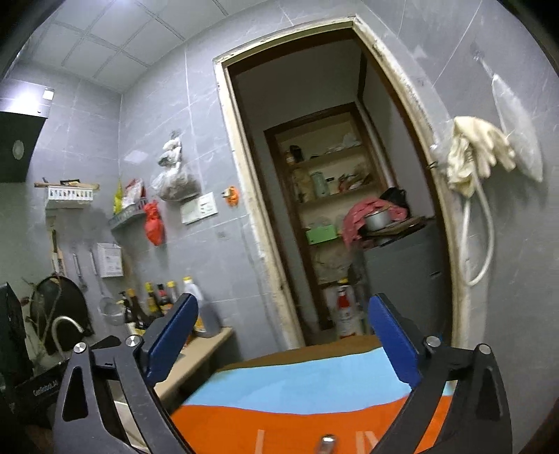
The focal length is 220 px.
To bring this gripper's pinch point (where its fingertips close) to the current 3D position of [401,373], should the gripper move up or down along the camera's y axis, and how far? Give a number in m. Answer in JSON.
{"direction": "down", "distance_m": 0.023}

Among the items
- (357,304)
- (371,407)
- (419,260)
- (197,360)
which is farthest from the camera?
(357,304)

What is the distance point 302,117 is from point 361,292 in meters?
1.671

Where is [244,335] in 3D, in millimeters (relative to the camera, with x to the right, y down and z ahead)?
(-152, 415, 818)

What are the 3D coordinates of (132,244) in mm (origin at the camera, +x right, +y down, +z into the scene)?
(-788, 46, 949)

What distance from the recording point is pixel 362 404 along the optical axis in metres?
0.265

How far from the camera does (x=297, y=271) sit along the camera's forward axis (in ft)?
6.596

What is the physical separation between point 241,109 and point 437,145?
0.817 m

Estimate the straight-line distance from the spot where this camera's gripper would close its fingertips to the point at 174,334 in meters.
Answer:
0.069

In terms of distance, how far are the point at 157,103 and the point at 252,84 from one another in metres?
0.903

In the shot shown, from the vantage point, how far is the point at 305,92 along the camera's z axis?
1.688 m

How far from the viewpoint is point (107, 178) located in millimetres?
881

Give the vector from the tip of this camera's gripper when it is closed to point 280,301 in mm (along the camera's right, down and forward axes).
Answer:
(-3, 209, 649)

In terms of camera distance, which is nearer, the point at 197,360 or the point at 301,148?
the point at 197,360

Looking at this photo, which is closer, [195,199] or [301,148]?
[195,199]

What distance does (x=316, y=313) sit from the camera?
200.8 cm

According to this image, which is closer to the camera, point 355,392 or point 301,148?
point 355,392

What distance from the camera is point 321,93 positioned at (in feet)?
5.707

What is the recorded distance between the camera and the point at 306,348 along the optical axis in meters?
0.487

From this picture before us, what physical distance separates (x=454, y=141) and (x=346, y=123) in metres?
1.683

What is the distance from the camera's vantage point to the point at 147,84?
88.6cm

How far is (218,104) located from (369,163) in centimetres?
152.7

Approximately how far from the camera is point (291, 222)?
6.536 feet

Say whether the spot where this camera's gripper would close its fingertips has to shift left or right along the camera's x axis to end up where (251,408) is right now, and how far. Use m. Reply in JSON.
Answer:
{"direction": "left", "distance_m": 0.058}

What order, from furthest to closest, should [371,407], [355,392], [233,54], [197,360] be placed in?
[233,54] → [197,360] → [355,392] → [371,407]

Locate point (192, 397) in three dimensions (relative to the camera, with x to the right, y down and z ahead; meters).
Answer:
(-0.211, 0.387, 0.374)

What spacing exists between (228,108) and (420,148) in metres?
0.796
